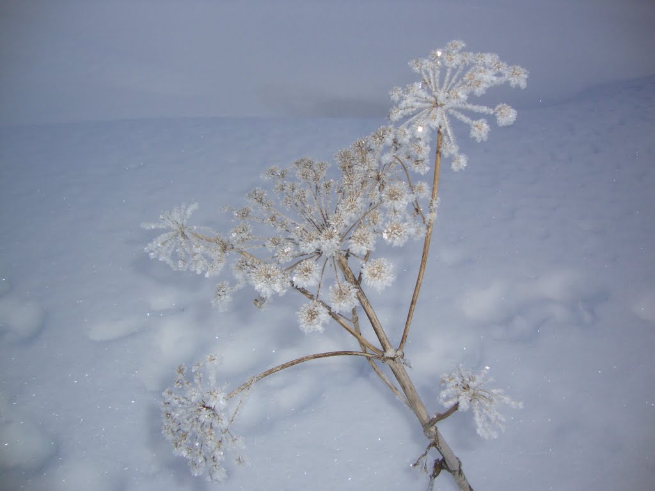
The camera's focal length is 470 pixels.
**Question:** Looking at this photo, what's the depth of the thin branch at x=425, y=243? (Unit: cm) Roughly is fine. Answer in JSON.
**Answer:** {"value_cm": 27}

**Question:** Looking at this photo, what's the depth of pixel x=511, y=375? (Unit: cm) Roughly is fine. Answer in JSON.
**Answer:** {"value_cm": 35}

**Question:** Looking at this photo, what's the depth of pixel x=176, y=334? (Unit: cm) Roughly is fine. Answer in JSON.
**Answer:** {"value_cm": 38}

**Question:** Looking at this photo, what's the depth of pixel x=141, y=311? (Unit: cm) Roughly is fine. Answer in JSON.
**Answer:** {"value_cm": 39}

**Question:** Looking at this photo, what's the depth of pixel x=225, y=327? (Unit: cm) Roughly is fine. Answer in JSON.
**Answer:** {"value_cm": 38}

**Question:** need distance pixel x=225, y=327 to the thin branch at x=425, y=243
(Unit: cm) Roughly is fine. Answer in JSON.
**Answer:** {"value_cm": 18}

